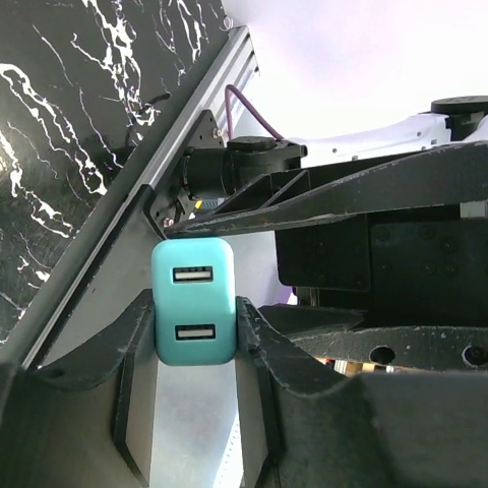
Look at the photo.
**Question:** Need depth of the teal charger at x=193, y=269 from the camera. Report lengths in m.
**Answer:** 0.123 m

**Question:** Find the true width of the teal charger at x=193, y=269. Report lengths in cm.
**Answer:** 2.5 cm

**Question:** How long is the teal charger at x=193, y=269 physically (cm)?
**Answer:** 3.9 cm

